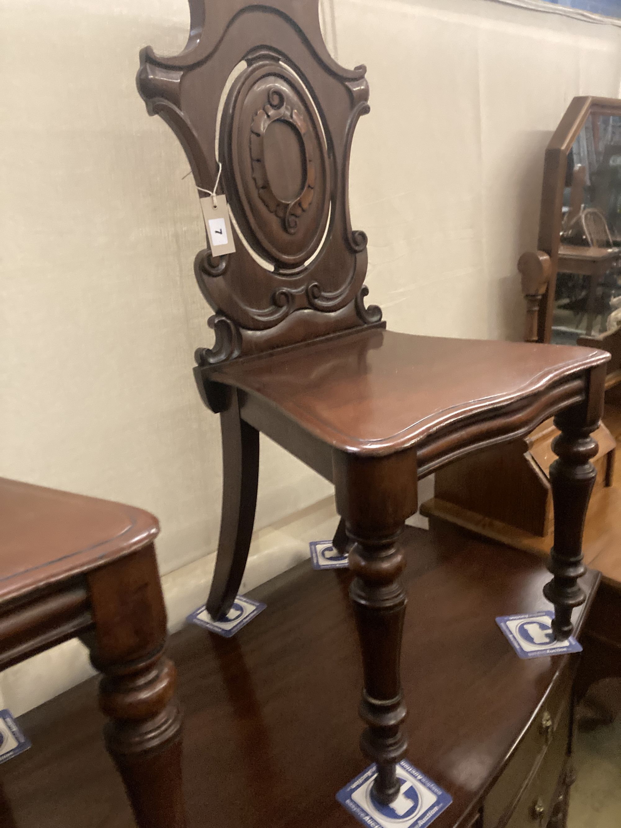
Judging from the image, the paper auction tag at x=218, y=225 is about 7.3 cm long.
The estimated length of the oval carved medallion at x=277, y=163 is 27.4 cm.
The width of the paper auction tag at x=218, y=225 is 3.0 cm.
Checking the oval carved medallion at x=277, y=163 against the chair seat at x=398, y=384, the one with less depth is the chair seat.
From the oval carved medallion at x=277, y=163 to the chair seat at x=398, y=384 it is 34.1 cm.
